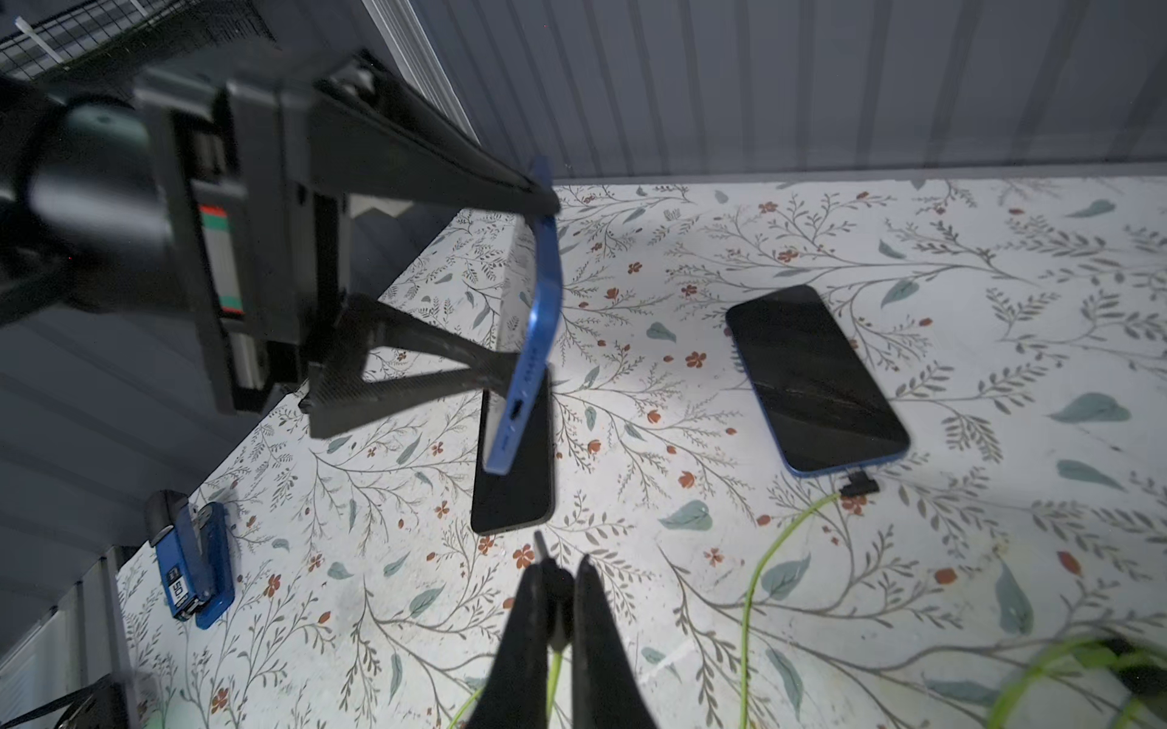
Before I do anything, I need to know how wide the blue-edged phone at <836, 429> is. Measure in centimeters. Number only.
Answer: 7.2
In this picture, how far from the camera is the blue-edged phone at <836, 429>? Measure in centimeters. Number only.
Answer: 26.3
